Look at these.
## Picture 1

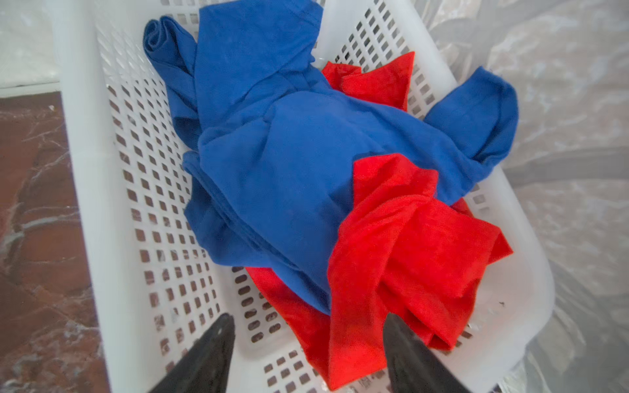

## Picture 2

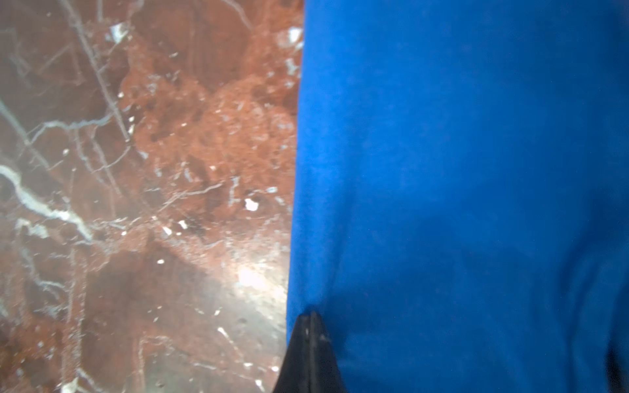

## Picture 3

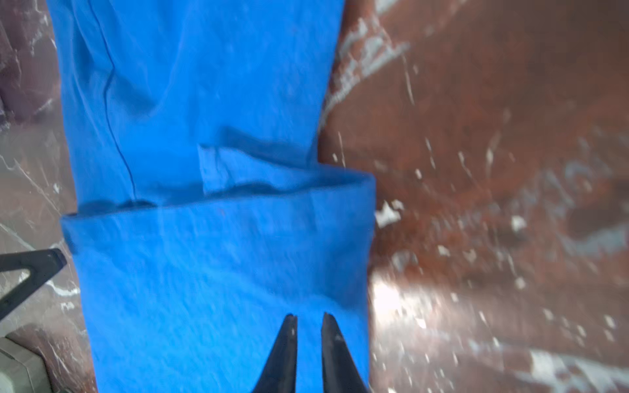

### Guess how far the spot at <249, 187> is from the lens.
approx. 0.116 metres

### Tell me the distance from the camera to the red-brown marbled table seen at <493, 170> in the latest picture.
approx. 0.092 metres

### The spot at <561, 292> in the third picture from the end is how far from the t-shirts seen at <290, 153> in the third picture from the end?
approx. 0.295 metres

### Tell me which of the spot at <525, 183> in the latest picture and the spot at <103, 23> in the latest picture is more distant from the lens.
the spot at <103, 23> in the latest picture

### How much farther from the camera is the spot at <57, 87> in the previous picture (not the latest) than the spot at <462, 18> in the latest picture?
0.054 metres

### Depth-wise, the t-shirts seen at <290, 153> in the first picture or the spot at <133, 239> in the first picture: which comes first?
the spot at <133, 239> in the first picture

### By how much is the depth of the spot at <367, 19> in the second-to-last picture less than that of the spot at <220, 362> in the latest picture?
0.056 metres

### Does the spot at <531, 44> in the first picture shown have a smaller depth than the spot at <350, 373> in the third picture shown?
no

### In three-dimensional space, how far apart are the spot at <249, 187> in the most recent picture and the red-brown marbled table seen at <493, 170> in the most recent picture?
approx. 0.111 metres

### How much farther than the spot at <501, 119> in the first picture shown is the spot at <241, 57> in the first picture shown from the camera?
approx. 0.051 metres

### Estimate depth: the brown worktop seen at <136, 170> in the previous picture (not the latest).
approx. 0.125 metres

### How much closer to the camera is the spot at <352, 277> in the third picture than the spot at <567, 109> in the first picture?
0.065 metres

